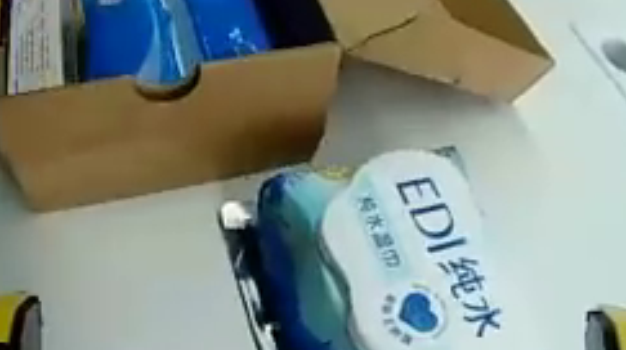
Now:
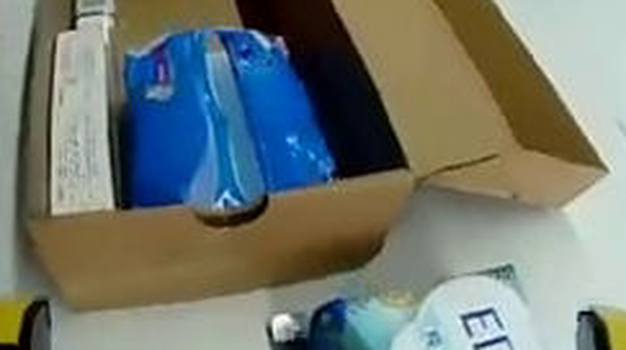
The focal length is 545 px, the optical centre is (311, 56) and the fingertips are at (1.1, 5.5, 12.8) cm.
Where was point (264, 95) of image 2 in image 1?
out of view
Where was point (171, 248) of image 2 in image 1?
[117, 126]
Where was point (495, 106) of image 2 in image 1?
out of view
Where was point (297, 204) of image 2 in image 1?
[229, 73]
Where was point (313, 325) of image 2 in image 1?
[259, 209]
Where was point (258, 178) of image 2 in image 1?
[201, 65]
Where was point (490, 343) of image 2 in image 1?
[427, 210]
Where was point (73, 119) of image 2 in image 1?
[29, 25]
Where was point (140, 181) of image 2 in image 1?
[92, 73]
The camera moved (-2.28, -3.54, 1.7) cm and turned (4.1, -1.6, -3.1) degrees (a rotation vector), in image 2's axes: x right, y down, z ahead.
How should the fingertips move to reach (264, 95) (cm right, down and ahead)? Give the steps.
Match in image 1: out of view, so can't triangulate
Estimated depth ≈ 28.3 cm
Right of the camera = (x − centre x) × depth / focal length = (264 − 311) × 28.3 / 545 = -2.4 cm
Down from the camera = (y − centre y) × depth / focal length = (95 − 56) × 28.3 / 545 = 2.0 cm
Offset = (right, down, depth) − fingertips = (-2.4, 2.0, 28.3) − (1.1, 5.5, 12.8) = (-3.5, -3.5, 15.5) cm
Between the fingers? no
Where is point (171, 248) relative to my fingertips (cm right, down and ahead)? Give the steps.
Match in image 1: (117, 126)
Lens distortion: too large to triangulate
Estimated depth ≈ 19.9 cm
Right of the camera ≈ -5.5 cm
Down from the camera ≈ 7.5 cm
Offset = (right, down, depth) − fingertips = (-5.5, 7.5, 19.9) − (1.1, 5.5, 12.8) = (-6.6, 2.0, 7.1) cm
Between the fingers? no
